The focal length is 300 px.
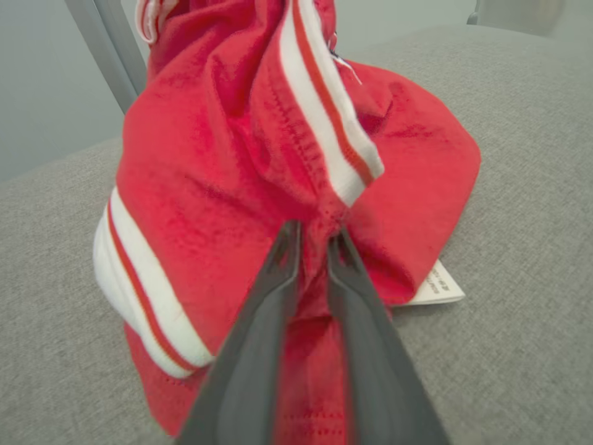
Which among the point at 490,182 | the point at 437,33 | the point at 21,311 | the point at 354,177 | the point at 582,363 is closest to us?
the point at 354,177

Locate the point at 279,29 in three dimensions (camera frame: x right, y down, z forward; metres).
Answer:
(-0.005, -0.061, 0.094)

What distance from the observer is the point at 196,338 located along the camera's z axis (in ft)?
0.294

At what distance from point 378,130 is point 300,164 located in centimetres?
7.8

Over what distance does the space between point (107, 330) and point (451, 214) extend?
6.25 inches

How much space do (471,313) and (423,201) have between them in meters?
0.051

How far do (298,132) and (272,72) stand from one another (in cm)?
2.2

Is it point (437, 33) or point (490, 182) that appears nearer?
point (490, 182)

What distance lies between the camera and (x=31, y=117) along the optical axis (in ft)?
1.479

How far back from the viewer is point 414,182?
5.40 inches

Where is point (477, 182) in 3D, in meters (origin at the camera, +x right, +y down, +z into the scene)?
(0.107, -0.024, 0.174)

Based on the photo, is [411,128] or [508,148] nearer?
[411,128]

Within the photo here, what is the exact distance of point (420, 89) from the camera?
162 millimetres

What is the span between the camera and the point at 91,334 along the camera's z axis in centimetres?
13.1

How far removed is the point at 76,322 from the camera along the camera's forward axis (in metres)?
0.135

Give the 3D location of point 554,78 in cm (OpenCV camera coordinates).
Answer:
(24.6, -13.8, 26.9)

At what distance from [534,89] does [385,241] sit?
260 millimetres

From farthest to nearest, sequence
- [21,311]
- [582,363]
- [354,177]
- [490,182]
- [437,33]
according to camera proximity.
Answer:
[437,33] → [490,182] → [21,311] → [582,363] → [354,177]

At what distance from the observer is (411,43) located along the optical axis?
0.367 metres

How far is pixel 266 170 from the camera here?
94 millimetres

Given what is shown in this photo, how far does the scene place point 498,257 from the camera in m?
0.140

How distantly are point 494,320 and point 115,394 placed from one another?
15.2 centimetres

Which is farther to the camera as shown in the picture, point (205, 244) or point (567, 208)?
point (567, 208)
